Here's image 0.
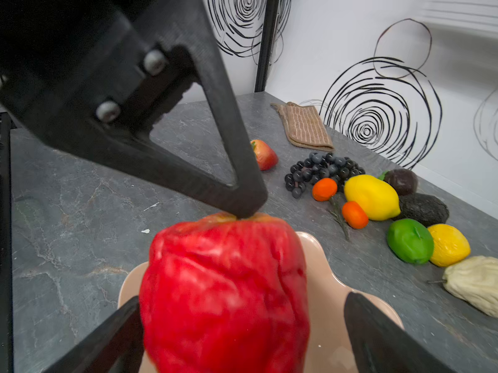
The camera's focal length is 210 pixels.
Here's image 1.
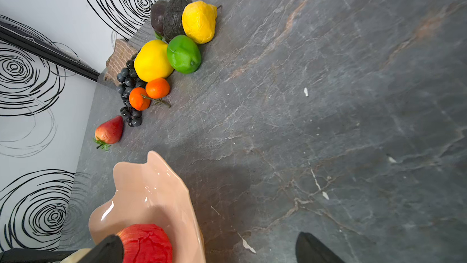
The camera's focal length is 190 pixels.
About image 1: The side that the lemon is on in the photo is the left.
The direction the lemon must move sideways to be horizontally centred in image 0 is left.
